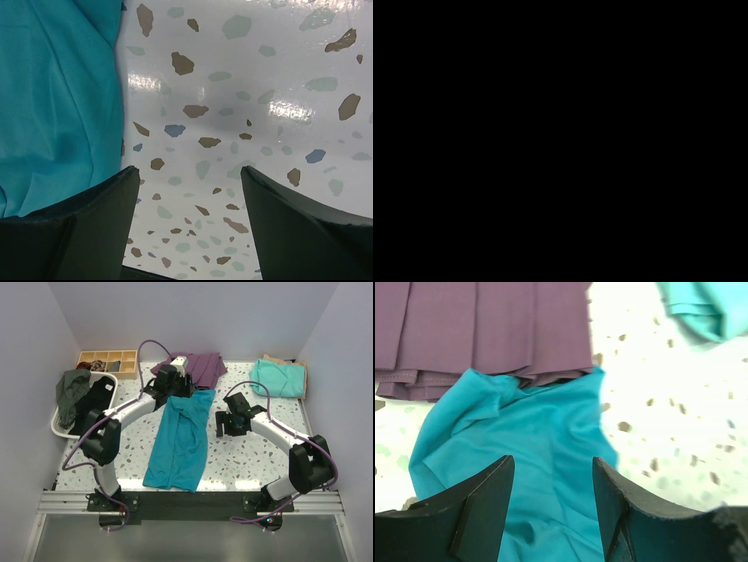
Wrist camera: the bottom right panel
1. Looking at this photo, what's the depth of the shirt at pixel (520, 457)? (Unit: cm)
25.3 centimetres
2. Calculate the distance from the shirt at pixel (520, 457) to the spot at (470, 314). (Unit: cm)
16.1 centimetres
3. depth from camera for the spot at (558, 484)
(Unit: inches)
10.1 inches
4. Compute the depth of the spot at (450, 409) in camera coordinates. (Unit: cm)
21.1 centimetres
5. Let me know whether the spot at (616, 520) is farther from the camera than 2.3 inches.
yes
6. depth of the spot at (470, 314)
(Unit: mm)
238 millimetres
